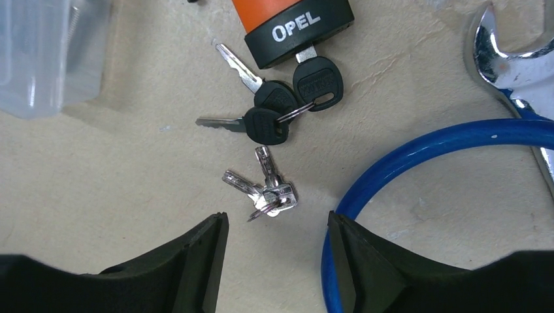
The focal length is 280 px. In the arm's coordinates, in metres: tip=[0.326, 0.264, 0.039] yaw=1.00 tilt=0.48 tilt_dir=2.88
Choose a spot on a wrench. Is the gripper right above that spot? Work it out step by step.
Wrench: pixel (516, 65)
Spot straight below the gripper: (284, 191)
Gap right in the image ≈ 0.103 m
Gap up in the image ≈ 0.073 m
Image right, in the arm's axes = (cos(yaw), sin(yaw)) = (cos(1.00), sin(1.00)) = (0.540, 0.841)
Image up, in the arm's axes = (-sin(yaw), cos(yaw)) = (-0.841, 0.540)
Move = gap right × image right + gap up × image up = 0.103 × (0.540, 0.841) + 0.073 × (-0.841, 0.540) = (-0.006, 0.126) m
Target = tip + move = (0.326, 0.264) + (-0.006, 0.126) = (0.320, 0.390) m
Distance to move = √((-0.006)² + 0.126²) = 0.126 m
Lined up (within 0.02 m)? 0.126 ≥ 0.02, so no
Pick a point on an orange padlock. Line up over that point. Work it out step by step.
Orange padlock: pixel (287, 16)
Spot straight below the gripper: (284, 191)
Gap right in the image ≈ 0.005 m
Gap up in the image ≈ 0.091 m
Image right, in the arm's axes = (cos(yaw), sin(yaw)) = (cos(1.00), sin(1.00)) = (0.540, 0.841)
Image up, in the arm's axes = (-sin(yaw), cos(yaw)) = (-0.841, 0.540)
Move = gap right × image right + gap up × image up = 0.005 × (0.540, 0.841) + 0.091 × (-0.841, 0.540) = (-0.074, 0.053) m
Target = tip + move = (0.326, 0.264) + (-0.074, 0.053) = (0.252, 0.317) m
Distance to move = √((-0.074)² + 0.053²) = 0.091 m
Lined up to begin with (within 0.02 m)? 0.091 ≥ 0.02, so no
